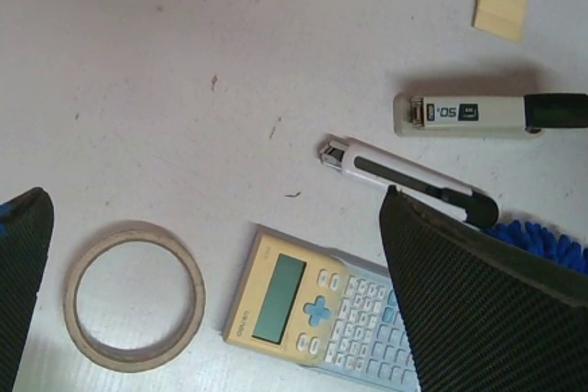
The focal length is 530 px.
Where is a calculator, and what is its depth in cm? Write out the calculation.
Position in the image: (311, 309)
Edge pixels: (317, 369), (350, 262)
Apparent size = sqrt((350 - 317)**2 + (369 - 262)**2) = 112 px
Actual size ~ 7.8 cm
Distance from the camera = focal length * actual size / apparent size = 530 * 7.8 / 112 = 36.9 cm
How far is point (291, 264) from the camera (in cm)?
37.1
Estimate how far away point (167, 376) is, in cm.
35.5
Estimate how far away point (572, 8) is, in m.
0.483
